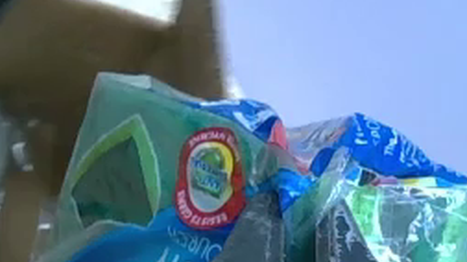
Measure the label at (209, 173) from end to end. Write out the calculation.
Physical span ≈ 2.2 cm
Opposite edges: (209, 128), (209, 227)
Span in the image = 227 - 128 = 99 px
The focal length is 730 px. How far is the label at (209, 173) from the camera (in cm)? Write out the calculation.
Depth = focal length · physical span / span in the image = 730 · 2.2 / 99 = 16.2 cm
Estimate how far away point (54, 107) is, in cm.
50.1
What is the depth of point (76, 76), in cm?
47.1
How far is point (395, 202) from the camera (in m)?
0.145
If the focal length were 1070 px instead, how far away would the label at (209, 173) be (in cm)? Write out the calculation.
Depth = focal length · physical span / span in the image = 1070 · 2.2 / 99 = 23.8 cm
